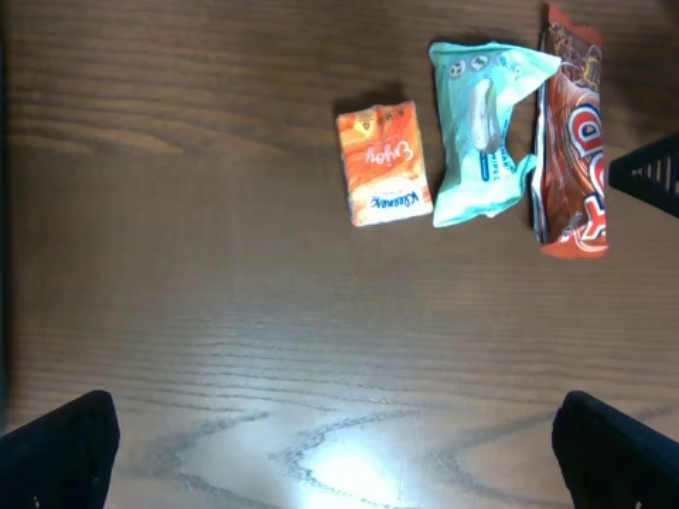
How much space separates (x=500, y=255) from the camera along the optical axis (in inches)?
13.06

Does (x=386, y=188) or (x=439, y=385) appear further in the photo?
(x=439, y=385)

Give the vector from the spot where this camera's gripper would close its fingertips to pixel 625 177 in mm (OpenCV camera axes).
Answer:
(158, -76, 155)

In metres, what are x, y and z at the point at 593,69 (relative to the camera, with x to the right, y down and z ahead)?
(0.168, -0.122, 0.303)

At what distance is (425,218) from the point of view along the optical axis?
0.328m

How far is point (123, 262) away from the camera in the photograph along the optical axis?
12.47 inches

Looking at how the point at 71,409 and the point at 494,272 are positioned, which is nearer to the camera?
the point at 71,409

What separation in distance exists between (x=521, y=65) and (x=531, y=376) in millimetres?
215

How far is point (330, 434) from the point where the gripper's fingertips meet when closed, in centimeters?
25.1

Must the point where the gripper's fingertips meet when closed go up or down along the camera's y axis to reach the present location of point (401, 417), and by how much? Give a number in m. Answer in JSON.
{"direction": "down", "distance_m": 0.084}

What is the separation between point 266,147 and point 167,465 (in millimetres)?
235

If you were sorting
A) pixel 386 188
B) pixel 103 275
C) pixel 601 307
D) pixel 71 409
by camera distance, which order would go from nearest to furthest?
pixel 71 409, pixel 386 188, pixel 103 275, pixel 601 307

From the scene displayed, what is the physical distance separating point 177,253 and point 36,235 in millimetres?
98

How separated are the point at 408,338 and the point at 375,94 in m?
0.175

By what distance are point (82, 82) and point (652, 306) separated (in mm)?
439

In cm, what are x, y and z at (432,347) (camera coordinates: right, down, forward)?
(6.6, 6.6, 33.0)

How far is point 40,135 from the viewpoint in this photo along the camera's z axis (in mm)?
311

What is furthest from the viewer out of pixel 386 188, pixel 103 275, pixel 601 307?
pixel 601 307

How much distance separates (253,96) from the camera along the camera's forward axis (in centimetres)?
31.9

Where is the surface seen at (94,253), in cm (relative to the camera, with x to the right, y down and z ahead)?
(-17.0, -0.1, 31.6)

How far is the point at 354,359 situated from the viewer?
32.8 centimetres

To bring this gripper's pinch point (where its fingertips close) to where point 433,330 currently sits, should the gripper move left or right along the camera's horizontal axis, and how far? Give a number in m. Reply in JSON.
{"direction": "right", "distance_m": 0.069}

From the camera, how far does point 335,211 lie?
324 millimetres

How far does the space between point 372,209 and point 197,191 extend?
4.86 inches

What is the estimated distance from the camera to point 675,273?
0.340 metres

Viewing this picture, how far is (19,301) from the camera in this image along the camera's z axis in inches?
12.33
